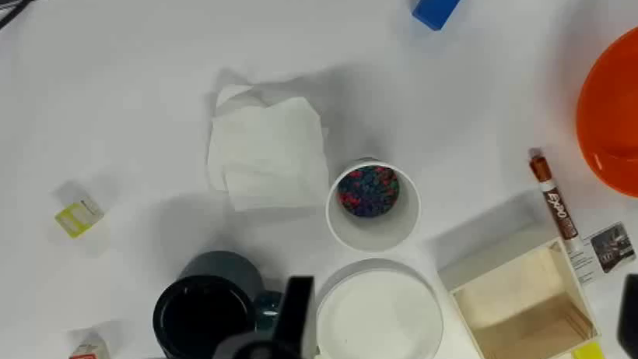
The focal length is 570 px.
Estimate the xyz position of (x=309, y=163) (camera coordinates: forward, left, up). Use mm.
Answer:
(621, 10, 16)

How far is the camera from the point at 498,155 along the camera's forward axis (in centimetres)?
61.6

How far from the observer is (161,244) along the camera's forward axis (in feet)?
2.15

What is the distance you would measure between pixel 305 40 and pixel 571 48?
27.6 cm

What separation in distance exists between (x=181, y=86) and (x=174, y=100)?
0.02 m

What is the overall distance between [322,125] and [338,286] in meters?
0.19

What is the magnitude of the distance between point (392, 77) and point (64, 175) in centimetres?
36.6

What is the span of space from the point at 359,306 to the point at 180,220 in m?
0.23

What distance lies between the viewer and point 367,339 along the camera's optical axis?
0.68 m

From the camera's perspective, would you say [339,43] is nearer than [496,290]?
Yes

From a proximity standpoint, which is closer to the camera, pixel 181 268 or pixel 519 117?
pixel 519 117

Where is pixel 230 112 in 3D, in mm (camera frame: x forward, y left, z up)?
(609, 91, 69)

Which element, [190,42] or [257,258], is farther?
[257,258]

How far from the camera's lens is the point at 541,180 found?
23.92 inches

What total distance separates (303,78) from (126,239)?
0.27 m

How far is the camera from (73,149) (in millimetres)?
632

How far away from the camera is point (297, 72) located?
603mm

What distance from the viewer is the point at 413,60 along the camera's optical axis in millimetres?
596

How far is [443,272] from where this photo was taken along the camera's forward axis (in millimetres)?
649

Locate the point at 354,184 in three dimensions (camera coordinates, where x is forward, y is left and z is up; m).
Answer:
(0.613, -0.039, -0.005)

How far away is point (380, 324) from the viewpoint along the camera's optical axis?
0.67m
